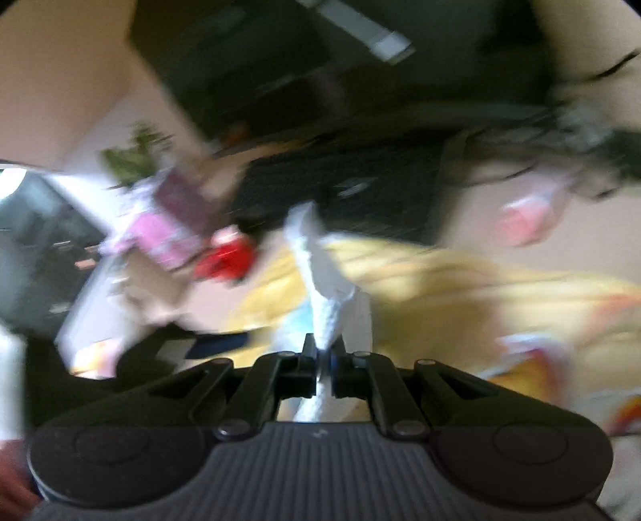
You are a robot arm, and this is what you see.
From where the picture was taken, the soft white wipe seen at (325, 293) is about 5.2 inches away.
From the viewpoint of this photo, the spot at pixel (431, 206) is 9.9 inches away.
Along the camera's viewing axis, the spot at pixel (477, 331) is 7.5 inches out.
